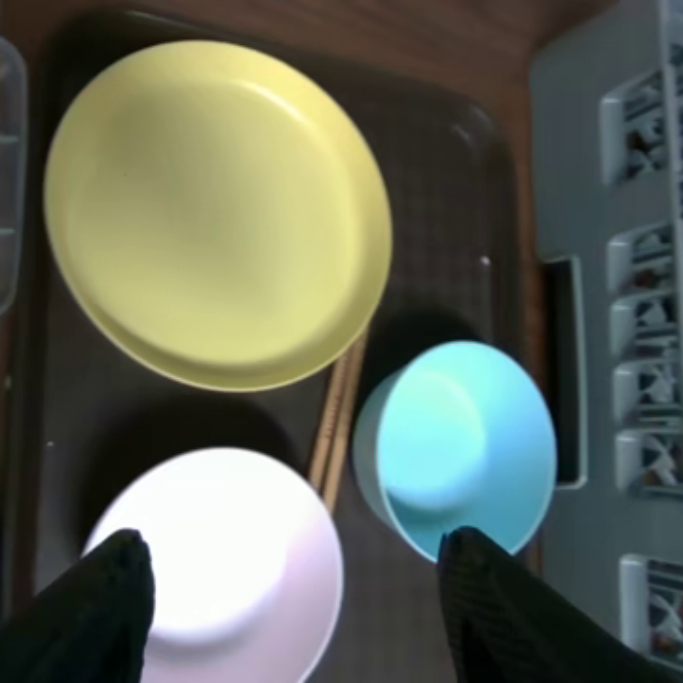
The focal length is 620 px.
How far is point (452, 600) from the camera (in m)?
0.084
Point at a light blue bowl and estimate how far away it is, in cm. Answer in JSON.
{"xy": [452, 433], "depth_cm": 37.9}
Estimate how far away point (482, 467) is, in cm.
37.5
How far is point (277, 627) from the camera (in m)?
0.297
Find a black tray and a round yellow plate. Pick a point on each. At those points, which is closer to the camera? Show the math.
Black tray: pixel (110, 418), depth ≈ 30.0 cm
Round yellow plate: pixel (221, 221), depth ≈ 33.1 cm
Comparison: 30.0 < 33.1
Closer: black tray
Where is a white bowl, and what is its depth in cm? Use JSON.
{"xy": [230, 518], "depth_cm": 30.2}
